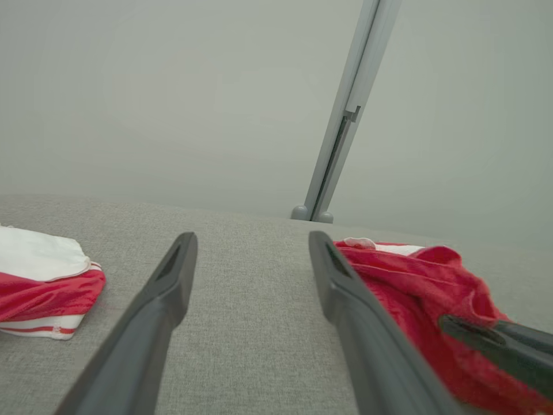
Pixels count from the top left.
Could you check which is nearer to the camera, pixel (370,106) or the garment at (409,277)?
garment at (409,277)
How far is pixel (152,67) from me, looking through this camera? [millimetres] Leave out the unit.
567
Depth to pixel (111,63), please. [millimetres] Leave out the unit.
554
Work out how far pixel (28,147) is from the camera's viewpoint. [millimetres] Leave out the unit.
604
